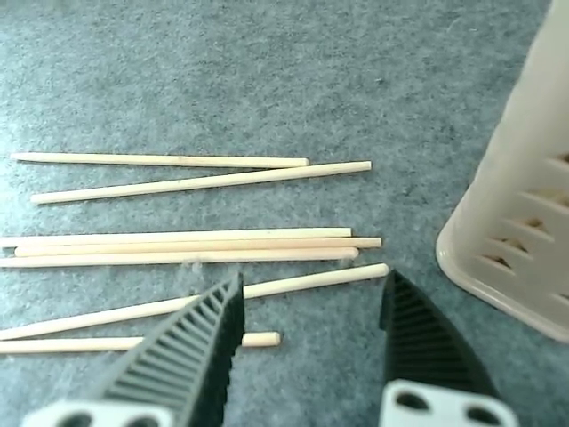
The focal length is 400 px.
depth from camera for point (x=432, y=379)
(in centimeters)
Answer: 8.3cm
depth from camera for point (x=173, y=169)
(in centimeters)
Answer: 20.9cm
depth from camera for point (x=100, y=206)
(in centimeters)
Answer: 20.6cm
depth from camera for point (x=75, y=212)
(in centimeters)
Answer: 20.7cm
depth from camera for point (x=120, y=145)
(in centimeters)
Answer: 22.0cm
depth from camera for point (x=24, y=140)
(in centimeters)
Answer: 23.4cm
